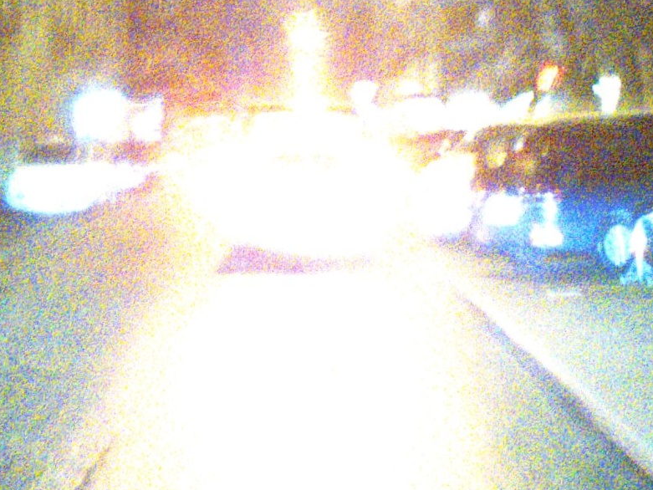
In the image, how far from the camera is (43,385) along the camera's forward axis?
8.39m

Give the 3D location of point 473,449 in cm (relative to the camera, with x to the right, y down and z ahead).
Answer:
(75, 99, 699)

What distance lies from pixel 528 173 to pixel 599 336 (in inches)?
175

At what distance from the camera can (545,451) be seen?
6912 millimetres

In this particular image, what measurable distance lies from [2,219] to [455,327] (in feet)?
50.6

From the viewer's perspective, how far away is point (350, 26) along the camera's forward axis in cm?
5037

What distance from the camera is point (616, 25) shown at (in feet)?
123

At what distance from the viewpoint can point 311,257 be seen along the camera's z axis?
15895mm

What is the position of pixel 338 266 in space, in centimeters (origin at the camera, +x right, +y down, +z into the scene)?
(14, 24, 1599)

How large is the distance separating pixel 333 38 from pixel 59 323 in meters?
40.0

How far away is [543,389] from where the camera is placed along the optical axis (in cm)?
839

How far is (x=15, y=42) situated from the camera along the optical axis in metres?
37.1

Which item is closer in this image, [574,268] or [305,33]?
[574,268]

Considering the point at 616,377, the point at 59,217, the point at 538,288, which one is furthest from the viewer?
the point at 59,217

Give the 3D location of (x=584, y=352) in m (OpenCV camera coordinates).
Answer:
(1.87, 0.74, 9.87)

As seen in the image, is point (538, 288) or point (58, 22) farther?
point (58, 22)

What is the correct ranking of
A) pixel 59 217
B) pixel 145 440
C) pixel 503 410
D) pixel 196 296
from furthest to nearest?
1. pixel 59 217
2. pixel 196 296
3. pixel 503 410
4. pixel 145 440

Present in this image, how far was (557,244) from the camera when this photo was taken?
1463 cm

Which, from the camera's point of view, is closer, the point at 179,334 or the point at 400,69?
the point at 179,334

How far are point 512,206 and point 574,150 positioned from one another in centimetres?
95

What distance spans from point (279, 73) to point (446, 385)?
42709 millimetres

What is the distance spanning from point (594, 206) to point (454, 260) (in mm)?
3086

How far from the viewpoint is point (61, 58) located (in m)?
43.2
